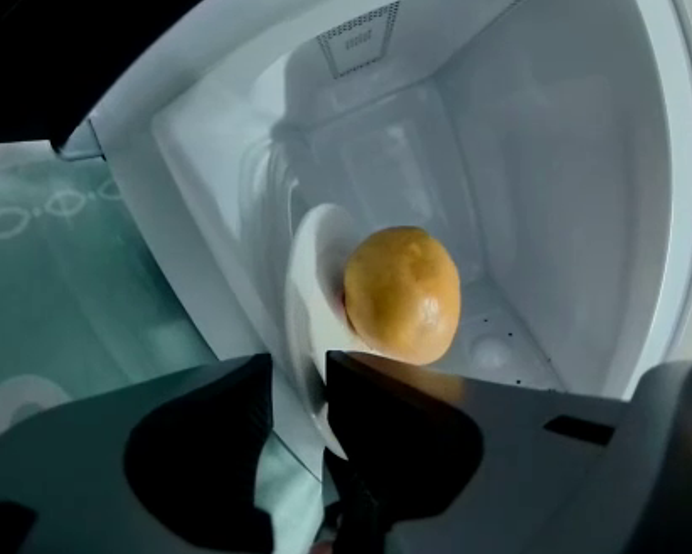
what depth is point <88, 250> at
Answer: 63 mm
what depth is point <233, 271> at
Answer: 90 mm
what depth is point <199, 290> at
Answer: 90 mm
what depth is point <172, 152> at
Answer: 67 mm
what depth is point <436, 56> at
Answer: 191 mm
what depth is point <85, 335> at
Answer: 60 mm
